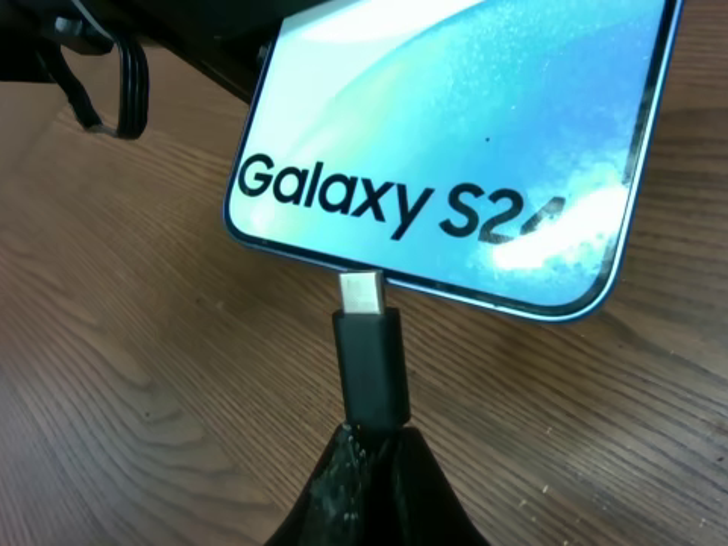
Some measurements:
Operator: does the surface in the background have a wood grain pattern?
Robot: yes, it does.
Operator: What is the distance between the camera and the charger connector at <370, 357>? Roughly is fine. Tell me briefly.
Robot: Estimated at 9 cm.
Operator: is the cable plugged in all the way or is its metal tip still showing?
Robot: its metal tip is still showing, so it isn't plugged in all the way.
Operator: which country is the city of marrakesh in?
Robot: morocco
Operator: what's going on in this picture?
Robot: a black gripper is holding a cable's plug near the edge of a phone that shows a bright blue and green screen, above a wood-grain surface.
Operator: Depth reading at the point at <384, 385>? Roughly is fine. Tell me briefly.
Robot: Maybe 9 cm.
